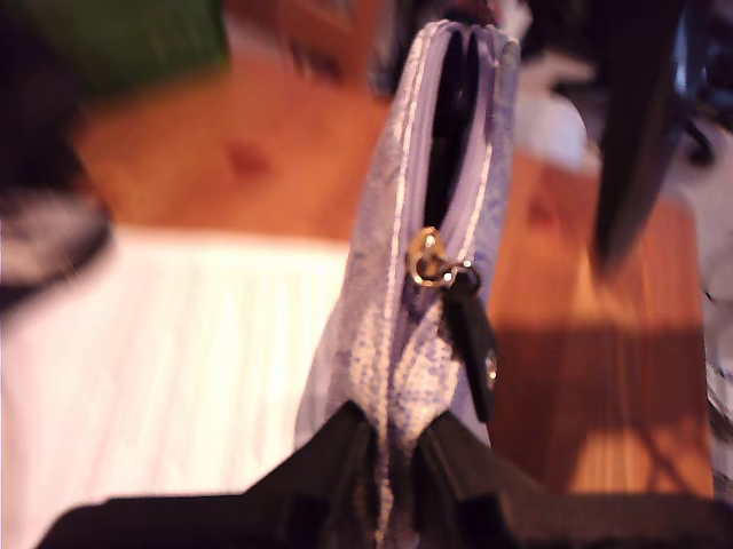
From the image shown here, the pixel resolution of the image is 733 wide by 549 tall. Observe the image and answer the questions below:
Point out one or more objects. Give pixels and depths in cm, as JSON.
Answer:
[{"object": "zipper", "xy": [427, 261], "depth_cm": 10.8}]

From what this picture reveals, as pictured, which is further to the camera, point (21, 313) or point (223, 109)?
point (223, 109)

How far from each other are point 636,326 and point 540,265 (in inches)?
2.85

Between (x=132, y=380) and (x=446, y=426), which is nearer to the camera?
(x=446, y=426)

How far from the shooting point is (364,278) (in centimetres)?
11.8

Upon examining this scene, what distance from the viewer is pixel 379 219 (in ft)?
0.395

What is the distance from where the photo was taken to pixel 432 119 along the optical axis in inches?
4.90

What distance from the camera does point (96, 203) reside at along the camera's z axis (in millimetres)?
310

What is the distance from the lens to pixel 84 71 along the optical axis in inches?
14.84

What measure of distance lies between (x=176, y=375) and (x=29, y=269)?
0.338 feet

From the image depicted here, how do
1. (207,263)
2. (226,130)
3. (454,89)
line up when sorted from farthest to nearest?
(226,130)
(207,263)
(454,89)

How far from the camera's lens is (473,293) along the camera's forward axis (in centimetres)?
10.7

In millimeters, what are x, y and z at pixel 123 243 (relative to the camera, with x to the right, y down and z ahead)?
(-153, -23, 316)

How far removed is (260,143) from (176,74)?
106 mm

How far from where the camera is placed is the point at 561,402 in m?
0.291

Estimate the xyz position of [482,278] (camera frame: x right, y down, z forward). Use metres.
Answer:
(0.024, -0.001, 0.114)

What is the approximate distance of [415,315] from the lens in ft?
0.359

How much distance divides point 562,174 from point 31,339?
1.332 feet
